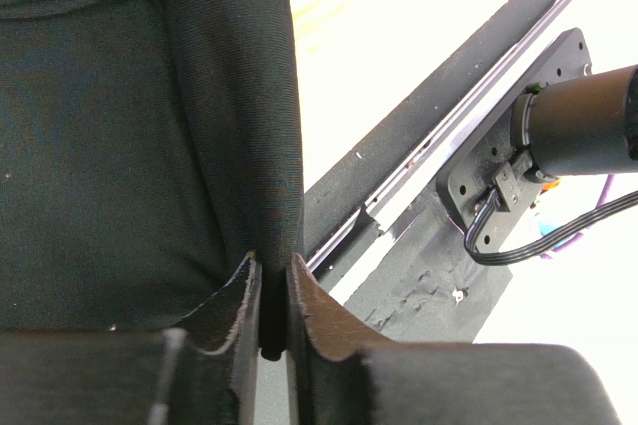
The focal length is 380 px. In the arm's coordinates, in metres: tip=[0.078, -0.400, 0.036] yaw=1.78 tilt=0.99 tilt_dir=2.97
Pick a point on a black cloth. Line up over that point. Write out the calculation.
Black cloth: pixel (98, 146)
Where the gripper would land: (274, 265)
Gap right in the image ≈ -0.061 m
Gap up in the image ≈ 0.044 m
Image right, in the arm's axes = (cos(yaw), sin(yaw)) = (cos(1.78), sin(1.78)) = (-0.208, 0.978)
Image up, in the arm's axes = (-sin(yaw), cos(yaw)) = (-0.978, -0.208)
Move = gap right · image right + gap up · image up = -0.061 · (-0.208, 0.978) + 0.044 · (-0.978, -0.208) = (-0.030, -0.069) m
New position = tip + move = (0.078, -0.400) + (-0.030, -0.069) = (0.048, -0.469) m
Distance to move = √((-0.030)² + (-0.069)²) = 0.075 m
Lined up before the move (within 0.02 m)? 0.075 ≥ 0.02, so no
